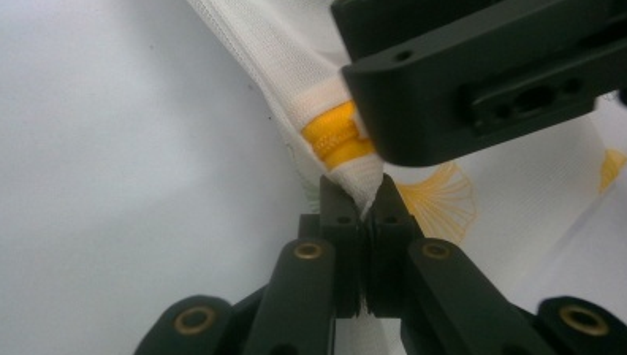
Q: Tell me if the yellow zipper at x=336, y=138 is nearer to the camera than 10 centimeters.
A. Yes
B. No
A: A. Yes
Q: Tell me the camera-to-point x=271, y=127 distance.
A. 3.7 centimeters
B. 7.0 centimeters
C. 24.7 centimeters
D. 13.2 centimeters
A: D. 13.2 centimeters
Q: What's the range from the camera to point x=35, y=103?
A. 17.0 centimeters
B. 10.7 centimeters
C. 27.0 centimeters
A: B. 10.7 centimeters
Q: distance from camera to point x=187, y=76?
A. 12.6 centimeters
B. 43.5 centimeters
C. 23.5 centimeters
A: A. 12.6 centimeters
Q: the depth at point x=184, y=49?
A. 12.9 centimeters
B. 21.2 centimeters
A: A. 12.9 centimeters
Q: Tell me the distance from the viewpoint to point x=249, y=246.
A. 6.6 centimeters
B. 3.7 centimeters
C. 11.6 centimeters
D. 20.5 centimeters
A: C. 11.6 centimeters
